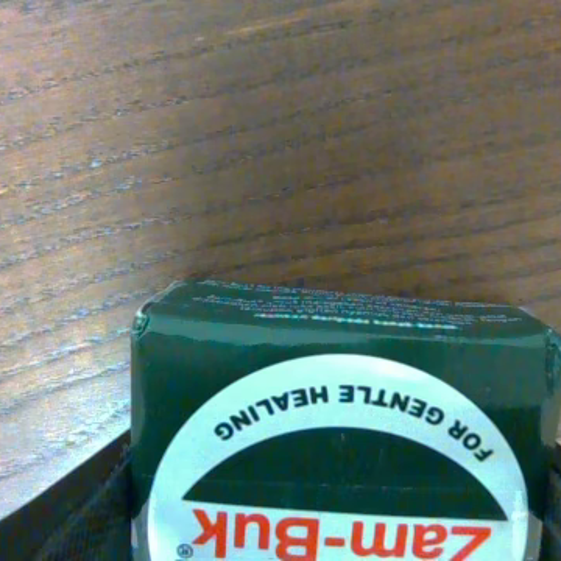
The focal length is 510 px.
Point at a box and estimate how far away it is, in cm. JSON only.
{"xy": [346, 413], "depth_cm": 6.8}
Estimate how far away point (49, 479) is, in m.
0.10
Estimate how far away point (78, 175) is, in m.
0.09
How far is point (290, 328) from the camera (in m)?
0.07
